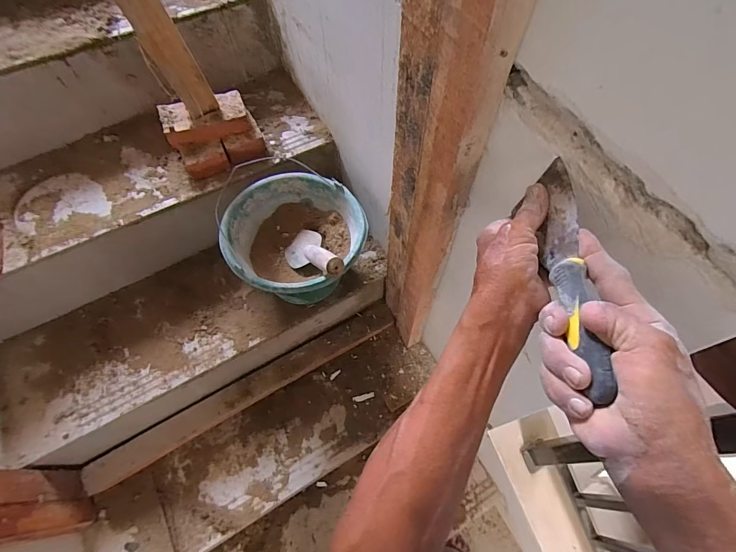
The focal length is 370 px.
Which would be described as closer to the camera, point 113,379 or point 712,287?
point 712,287

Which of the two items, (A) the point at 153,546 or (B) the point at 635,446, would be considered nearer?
(B) the point at 635,446

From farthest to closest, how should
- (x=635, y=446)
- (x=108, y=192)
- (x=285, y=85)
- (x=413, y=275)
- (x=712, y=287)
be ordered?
(x=285, y=85) → (x=108, y=192) → (x=413, y=275) → (x=712, y=287) → (x=635, y=446)

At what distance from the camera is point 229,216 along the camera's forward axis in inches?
27.30

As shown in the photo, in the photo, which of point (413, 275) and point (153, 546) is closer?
point (413, 275)

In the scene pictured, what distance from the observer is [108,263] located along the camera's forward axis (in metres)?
0.75

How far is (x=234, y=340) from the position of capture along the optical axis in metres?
0.76

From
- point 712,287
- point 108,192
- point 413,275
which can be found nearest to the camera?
point 712,287

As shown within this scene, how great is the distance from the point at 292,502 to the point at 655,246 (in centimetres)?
94.0

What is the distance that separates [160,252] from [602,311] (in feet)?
2.68

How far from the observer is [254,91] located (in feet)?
2.87

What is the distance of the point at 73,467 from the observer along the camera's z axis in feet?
2.40

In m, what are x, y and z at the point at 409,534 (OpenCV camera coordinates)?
(0.029, 0.181, 0.256)

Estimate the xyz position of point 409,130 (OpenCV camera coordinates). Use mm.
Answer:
(50, -174, 436)

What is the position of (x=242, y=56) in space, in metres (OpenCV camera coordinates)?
(-0.284, -0.496, 0.826)

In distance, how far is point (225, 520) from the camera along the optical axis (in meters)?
0.74

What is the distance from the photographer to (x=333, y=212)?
2.538ft

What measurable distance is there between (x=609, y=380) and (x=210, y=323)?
73.2cm

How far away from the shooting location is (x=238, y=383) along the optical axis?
2.781 feet

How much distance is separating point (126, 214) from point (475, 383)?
28.26 inches

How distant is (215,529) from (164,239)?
1.976 ft

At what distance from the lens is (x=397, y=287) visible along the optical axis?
0.76 meters

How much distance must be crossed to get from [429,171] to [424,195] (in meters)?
0.04
